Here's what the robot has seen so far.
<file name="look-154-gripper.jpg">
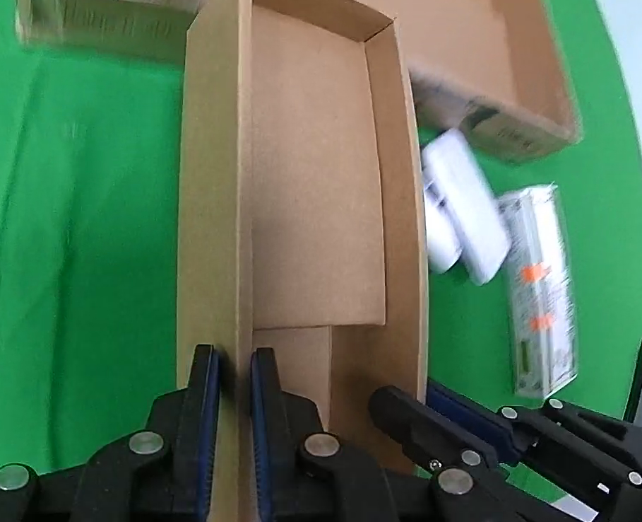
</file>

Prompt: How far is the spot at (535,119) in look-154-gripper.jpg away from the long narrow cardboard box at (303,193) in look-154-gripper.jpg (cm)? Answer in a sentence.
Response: As the crow flies, the spot at (535,119) in look-154-gripper.jpg to the long narrow cardboard box at (303,193) in look-154-gripper.jpg is 23.0 cm.

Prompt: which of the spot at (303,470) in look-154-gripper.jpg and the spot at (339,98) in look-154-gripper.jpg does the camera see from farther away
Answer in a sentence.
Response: Comparing the spot at (339,98) in look-154-gripper.jpg and the spot at (303,470) in look-154-gripper.jpg, the more distant object is the spot at (339,98) in look-154-gripper.jpg.

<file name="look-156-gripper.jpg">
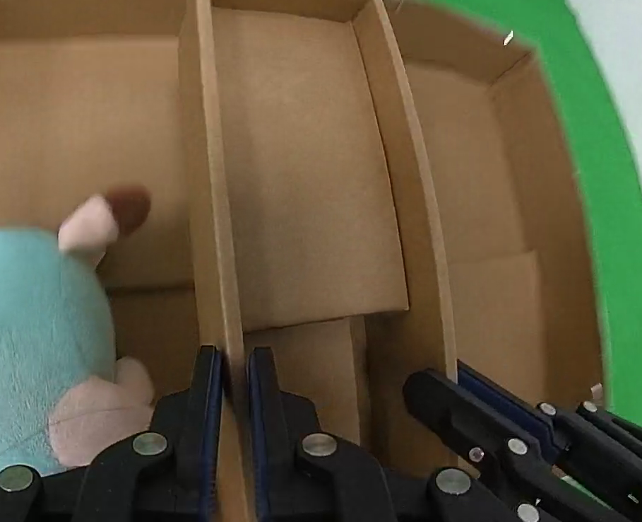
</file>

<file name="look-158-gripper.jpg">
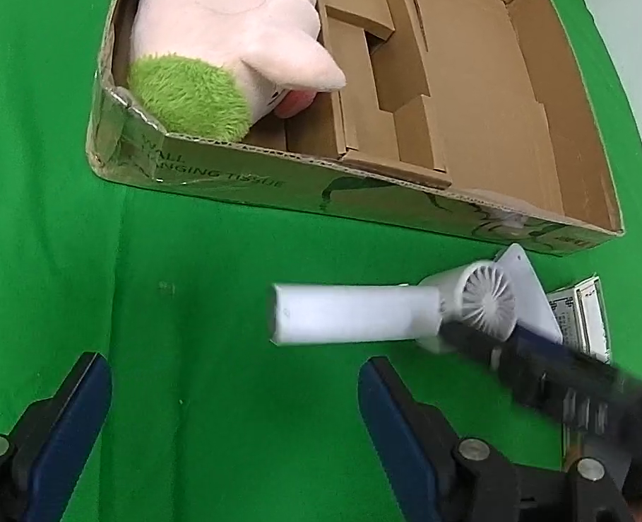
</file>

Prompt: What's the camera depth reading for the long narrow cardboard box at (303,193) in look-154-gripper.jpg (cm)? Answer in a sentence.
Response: From where the picture was taken, the long narrow cardboard box at (303,193) in look-154-gripper.jpg is about 16.0 cm away.

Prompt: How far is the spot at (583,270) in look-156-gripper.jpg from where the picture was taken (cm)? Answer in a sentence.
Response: Looking through the camera, the spot at (583,270) in look-156-gripper.jpg is about 29.9 cm away.

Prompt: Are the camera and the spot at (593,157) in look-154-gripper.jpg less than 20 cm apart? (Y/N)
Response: N

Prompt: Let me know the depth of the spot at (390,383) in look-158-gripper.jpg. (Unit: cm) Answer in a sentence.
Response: The distance between the camera and the spot at (390,383) in look-158-gripper.jpg comes out to 10.7 cm.

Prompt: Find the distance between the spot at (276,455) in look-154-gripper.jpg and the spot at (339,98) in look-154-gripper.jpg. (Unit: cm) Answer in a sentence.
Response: The distance from the spot at (276,455) in look-154-gripper.jpg to the spot at (339,98) in look-154-gripper.jpg is 14.1 cm.

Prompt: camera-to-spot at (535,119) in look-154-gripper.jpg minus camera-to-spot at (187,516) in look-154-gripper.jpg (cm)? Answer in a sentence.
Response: Relative to the camera, the spot at (535,119) in look-154-gripper.jpg is deeper than the spot at (187,516) in look-154-gripper.jpg by 22.8 cm.

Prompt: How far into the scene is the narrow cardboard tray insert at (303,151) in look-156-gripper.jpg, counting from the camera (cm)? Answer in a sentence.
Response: The estimated depth of the narrow cardboard tray insert at (303,151) in look-156-gripper.jpg from the camera is 16.6 cm.

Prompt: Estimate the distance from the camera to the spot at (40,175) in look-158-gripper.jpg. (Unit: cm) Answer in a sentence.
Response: The distance between the camera and the spot at (40,175) in look-158-gripper.jpg comes out to 19.3 cm.

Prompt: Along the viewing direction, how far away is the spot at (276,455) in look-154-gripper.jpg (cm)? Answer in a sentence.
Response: From the look of it, the spot at (276,455) in look-154-gripper.jpg is 7.8 cm from the camera.

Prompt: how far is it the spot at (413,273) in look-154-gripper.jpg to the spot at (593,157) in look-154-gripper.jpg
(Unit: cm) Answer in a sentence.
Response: The vector from the spot at (413,273) in look-154-gripper.jpg to the spot at (593,157) in look-154-gripper.jpg has a length of 45.5 cm.

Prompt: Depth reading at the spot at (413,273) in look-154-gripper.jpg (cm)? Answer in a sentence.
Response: Relative to the camera, the spot at (413,273) in look-154-gripper.jpg sits at a depth of 17.0 cm.

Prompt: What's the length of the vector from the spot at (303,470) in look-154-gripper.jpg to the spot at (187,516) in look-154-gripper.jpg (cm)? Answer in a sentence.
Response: A string stretched from the spot at (303,470) in look-154-gripper.jpg to the spot at (187,516) in look-154-gripper.jpg would measure 2.3 cm.

